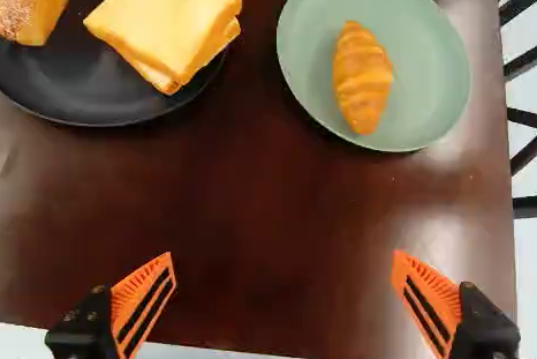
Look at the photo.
Question: For a close-range photo scan at the same distance, which of the croissant at pixel 362,67 or the green plate at pixel 429,92 would take more shots to cover completely?
Answer: the green plate

Question: Would the croissant at pixel 362,67 take up more room on the table than the green plate at pixel 429,92?
Answer: no

Question: If the camera turned away from the black plate at pixel 70,81 by mistake, from which edge of the view would the black plate at pixel 70,81 leave, right or left?
Answer: left

